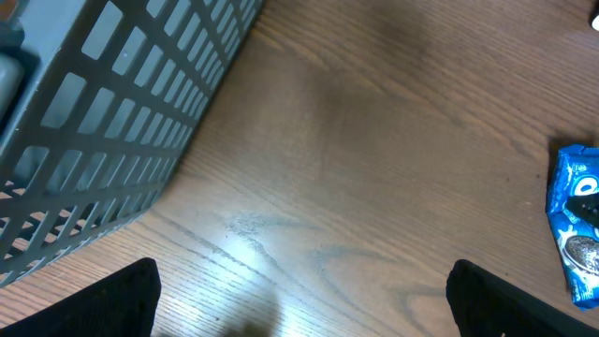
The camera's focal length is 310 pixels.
**The blue packet at x=575, y=182 sits on which side of the fingers, left or right?
[a] right
[b] left**
a

**I need the approach-axis distance from the fingertips to the blue packet at x=575, y=182.
[a] 15cm
[b] 24cm
[c] 10cm**
b

